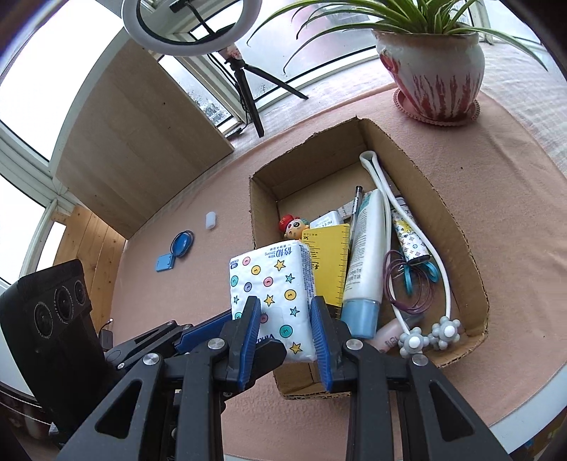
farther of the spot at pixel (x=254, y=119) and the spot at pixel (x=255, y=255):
The spot at pixel (x=254, y=119).
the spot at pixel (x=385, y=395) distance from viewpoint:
0.050 m.
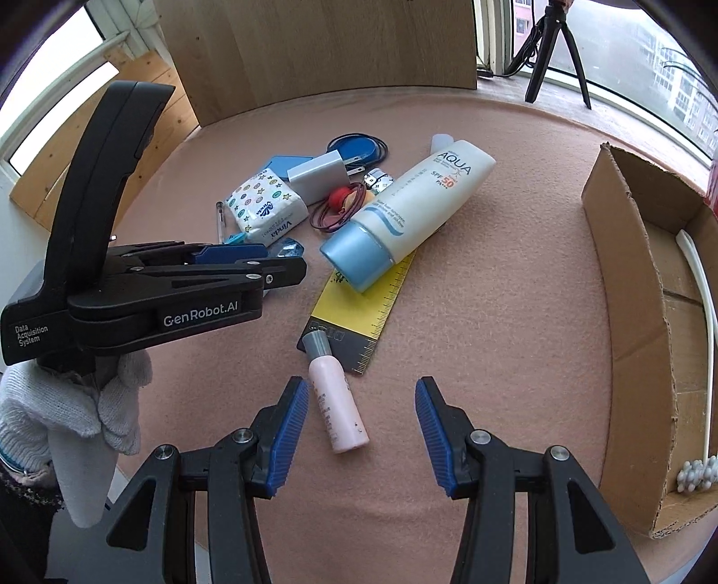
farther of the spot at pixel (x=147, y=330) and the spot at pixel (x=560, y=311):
The spot at pixel (x=560, y=311).
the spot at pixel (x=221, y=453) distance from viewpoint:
0.066 m.
